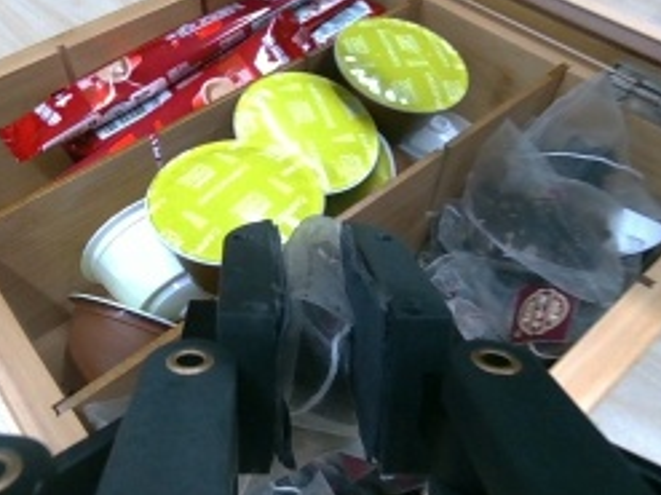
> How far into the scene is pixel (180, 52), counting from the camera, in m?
Its depth is about 0.216m.
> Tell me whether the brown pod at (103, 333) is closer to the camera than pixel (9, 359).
No.
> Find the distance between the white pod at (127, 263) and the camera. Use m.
Maybe 0.187m.
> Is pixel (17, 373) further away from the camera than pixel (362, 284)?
Yes.
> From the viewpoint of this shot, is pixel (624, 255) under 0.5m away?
Yes.
